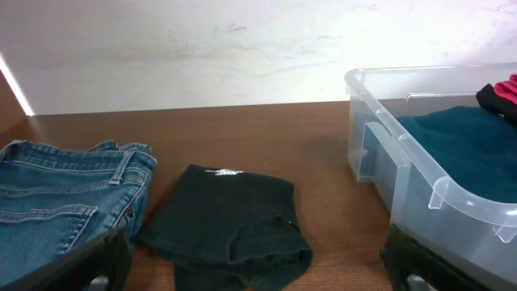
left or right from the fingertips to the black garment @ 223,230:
left
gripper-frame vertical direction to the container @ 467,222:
down
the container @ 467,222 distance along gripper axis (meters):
0.057
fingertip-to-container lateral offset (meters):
right 0.133
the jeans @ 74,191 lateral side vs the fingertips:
left
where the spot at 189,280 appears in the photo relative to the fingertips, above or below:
below
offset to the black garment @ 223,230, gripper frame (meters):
left 0.039 / down 0.126 / forward 0.134
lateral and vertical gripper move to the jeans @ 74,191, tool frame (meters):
left 0.236 / down 0.124
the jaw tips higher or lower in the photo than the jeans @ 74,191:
lower
